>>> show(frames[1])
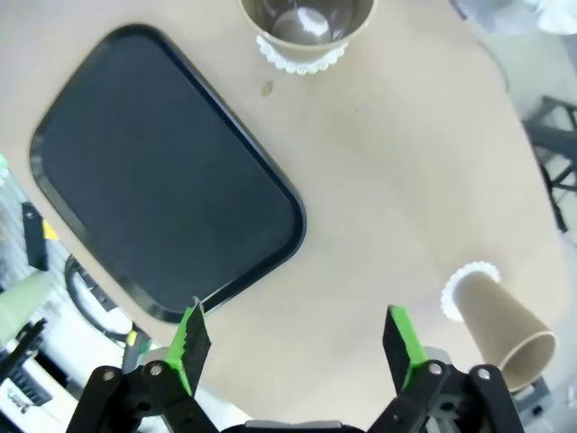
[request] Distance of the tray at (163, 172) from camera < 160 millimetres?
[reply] no
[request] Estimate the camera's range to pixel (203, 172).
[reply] about 354 millimetres
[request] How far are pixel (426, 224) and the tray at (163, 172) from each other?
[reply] about 319 millimetres
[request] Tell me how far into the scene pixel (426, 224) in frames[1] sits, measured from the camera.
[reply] about 378 millimetres
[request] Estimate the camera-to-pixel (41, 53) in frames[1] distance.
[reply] about 297 millimetres
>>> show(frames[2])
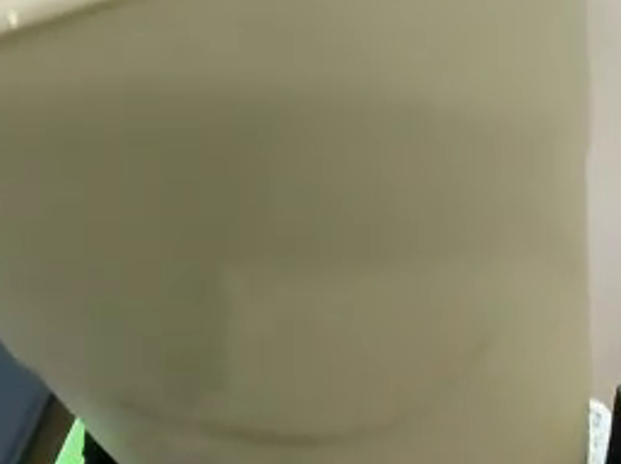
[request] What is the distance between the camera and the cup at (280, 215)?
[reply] about 65 millimetres
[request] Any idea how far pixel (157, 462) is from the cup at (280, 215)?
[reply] about 40 millimetres
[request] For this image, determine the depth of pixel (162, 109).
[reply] about 57 millimetres
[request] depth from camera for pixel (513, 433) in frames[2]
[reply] about 96 millimetres
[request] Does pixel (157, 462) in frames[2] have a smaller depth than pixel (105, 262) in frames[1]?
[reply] yes
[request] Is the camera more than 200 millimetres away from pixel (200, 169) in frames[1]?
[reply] yes
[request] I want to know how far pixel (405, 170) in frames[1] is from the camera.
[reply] about 355 millimetres
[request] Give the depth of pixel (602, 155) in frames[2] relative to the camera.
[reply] about 268 millimetres
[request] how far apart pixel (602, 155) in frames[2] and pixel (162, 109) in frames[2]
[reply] about 235 millimetres
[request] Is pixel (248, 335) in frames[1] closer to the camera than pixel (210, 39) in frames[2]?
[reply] no
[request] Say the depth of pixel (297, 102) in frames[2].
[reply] about 60 millimetres
